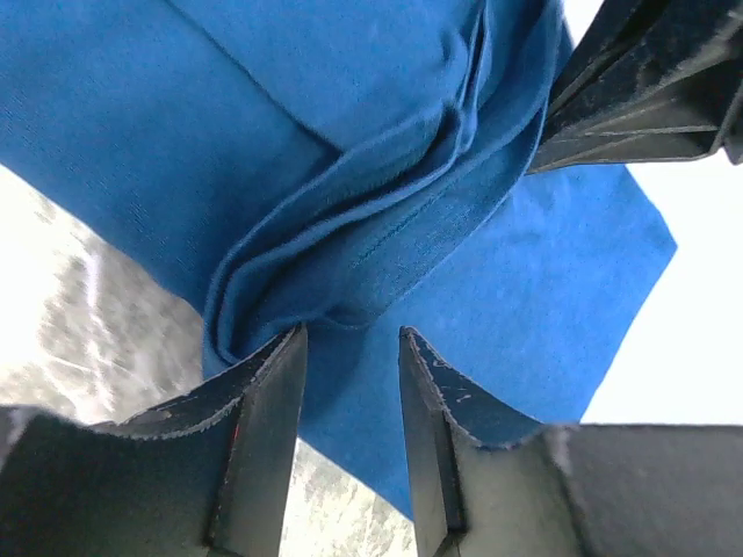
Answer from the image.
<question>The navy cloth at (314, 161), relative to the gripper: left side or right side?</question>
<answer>left</answer>
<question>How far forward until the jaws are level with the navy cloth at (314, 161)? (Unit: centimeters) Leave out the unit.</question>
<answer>4.5</answer>
